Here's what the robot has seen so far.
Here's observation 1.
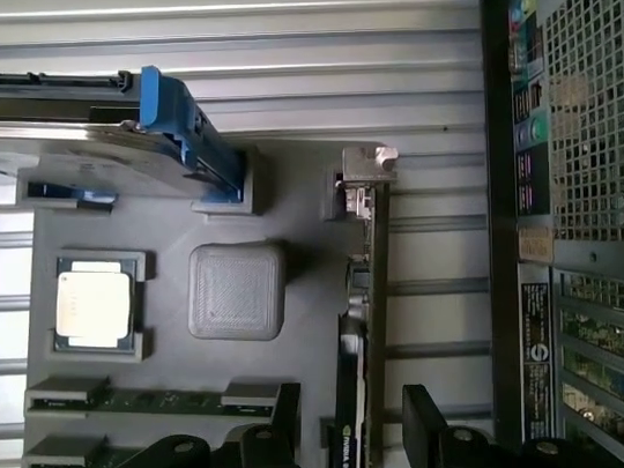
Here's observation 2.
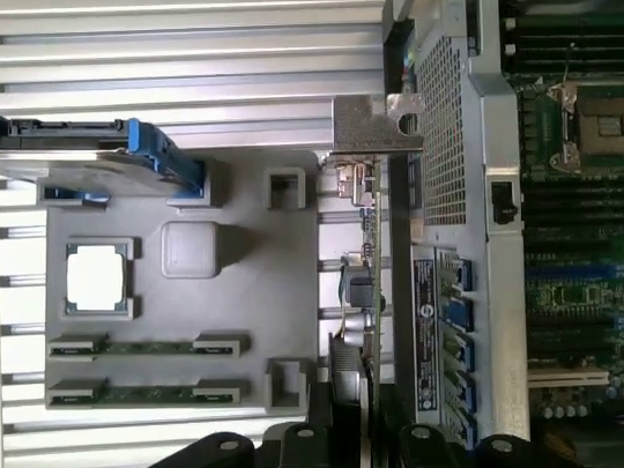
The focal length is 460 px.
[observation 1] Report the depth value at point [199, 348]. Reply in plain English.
It's about 28cm away.
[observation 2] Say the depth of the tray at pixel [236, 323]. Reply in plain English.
About 37cm.
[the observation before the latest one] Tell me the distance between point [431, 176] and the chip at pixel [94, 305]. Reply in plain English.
Roughly 22cm in a straight line.
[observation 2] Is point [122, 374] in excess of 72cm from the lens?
no
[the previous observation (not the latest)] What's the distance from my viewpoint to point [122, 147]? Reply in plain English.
About 14cm from the camera.
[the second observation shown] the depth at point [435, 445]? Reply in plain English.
Depth: 9cm.
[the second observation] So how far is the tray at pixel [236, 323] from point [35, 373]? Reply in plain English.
17cm or so.
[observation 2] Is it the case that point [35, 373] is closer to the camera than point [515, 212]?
no
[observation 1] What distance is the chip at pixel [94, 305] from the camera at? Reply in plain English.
The depth is 27cm.
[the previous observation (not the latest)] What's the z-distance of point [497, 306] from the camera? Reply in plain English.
Its depth is about 27cm.
